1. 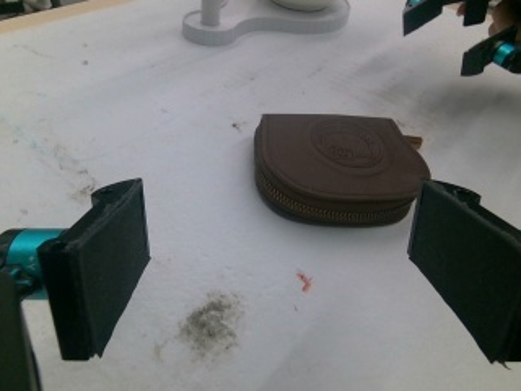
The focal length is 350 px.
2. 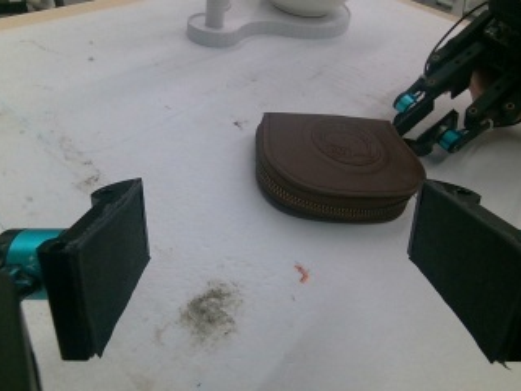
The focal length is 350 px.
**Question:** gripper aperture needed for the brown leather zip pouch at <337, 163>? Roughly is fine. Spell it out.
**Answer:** Eleven centimetres.

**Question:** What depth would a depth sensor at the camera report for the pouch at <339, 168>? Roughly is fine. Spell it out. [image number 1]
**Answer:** Twenty-one centimetres.

